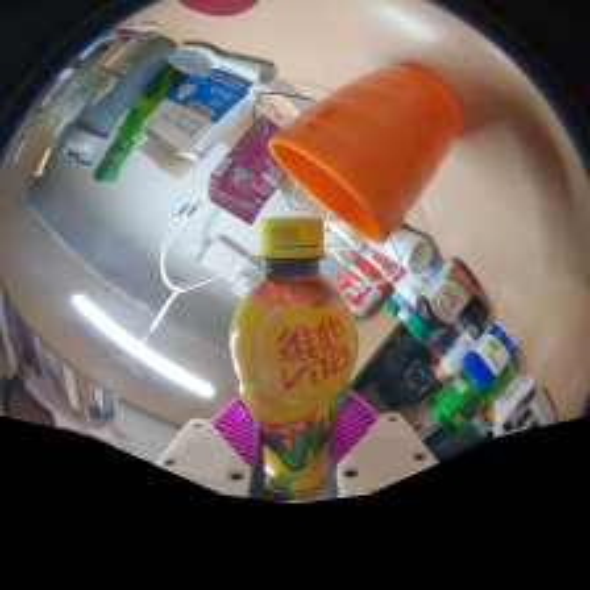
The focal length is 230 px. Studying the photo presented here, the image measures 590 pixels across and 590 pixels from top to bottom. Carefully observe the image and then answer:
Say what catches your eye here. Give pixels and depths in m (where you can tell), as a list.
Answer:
- orange cup (370, 146): 0.067 m
- cluttered table (106, 264): 0.468 m
- yellow-capped bottle (296, 356)

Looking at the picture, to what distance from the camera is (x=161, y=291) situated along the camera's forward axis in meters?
0.544

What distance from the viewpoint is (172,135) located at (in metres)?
0.206

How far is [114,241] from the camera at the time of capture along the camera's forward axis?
1.472 ft

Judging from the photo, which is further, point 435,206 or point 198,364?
point 198,364

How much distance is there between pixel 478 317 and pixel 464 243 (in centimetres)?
13.5

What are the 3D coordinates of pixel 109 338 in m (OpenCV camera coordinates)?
(-0.306, 0.073, 0.275)

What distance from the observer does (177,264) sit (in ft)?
1.734

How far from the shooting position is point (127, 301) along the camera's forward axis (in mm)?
417

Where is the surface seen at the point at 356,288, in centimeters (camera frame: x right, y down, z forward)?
(11.7, -1.0, 43.4)

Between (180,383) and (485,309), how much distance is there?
1.643ft

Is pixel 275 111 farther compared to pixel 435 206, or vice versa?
pixel 275 111

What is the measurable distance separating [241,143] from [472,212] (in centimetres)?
31.3

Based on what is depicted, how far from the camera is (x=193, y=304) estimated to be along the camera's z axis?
58.1 centimetres

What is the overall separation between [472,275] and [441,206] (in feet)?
0.374

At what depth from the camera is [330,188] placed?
0.426 ft

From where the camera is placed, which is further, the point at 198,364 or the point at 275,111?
the point at 198,364

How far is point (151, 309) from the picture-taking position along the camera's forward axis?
479 mm
